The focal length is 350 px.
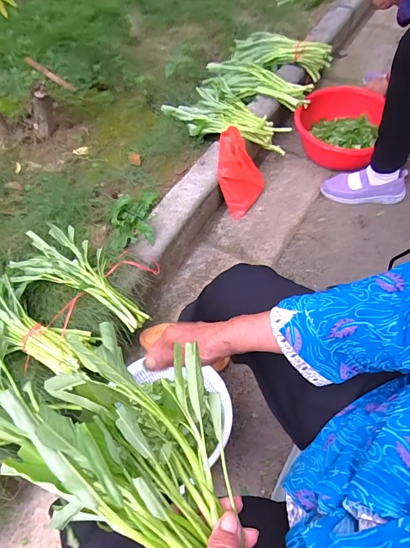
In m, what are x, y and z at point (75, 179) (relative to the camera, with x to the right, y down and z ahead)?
(-0.432, -0.302, 1.266)

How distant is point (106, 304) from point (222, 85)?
106.2 centimetres

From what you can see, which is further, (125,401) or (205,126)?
(205,126)

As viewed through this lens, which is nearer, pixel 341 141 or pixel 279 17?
pixel 341 141

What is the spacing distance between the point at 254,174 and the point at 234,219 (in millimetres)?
159

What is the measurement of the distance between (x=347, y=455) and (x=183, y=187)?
0.939m

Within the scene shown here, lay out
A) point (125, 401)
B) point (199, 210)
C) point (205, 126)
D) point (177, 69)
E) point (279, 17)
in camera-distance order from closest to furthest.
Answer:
1. point (125, 401)
2. point (199, 210)
3. point (205, 126)
4. point (177, 69)
5. point (279, 17)

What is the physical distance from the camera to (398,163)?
106.2 centimetres

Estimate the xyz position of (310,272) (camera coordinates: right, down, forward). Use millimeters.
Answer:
(320, 4, 1057)

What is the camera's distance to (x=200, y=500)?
27.3 cm

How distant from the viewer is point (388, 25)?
203.9cm

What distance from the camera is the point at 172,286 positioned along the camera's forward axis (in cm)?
105.6

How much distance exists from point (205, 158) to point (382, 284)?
949 millimetres

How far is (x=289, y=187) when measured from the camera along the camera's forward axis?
1273mm

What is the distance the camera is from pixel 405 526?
7.60 inches

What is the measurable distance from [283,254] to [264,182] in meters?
0.317

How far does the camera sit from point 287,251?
43.58 inches

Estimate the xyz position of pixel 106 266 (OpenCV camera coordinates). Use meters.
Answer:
(-0.240, -0.010, 0.888)

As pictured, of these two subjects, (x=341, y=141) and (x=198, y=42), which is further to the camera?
(x=198, y=42)

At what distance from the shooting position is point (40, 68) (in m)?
1.742

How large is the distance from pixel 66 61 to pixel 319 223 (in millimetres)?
1357

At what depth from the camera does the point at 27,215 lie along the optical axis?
1112 mm

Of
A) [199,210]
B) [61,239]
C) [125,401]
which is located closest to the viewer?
[125,401]
